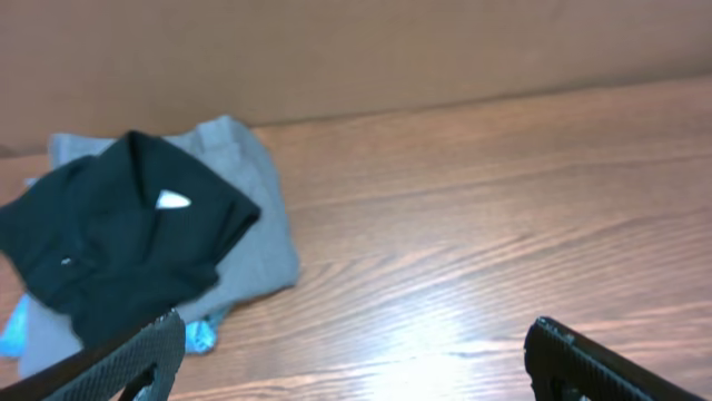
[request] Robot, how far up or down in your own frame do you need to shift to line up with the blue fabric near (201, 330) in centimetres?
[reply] 21.6 centimeters down
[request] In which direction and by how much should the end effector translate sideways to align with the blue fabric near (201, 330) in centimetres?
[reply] 16.3 centimeters left
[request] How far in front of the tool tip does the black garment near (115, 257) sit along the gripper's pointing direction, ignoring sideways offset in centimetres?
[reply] 21.9 centimeters
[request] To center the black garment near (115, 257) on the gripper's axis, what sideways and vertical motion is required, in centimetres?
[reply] 23.7 centimeters left, 13.2 centimeters down
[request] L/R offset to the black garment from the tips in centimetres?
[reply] 23.7 centimeters left
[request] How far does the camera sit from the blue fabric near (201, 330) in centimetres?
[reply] 37.9 centimeters
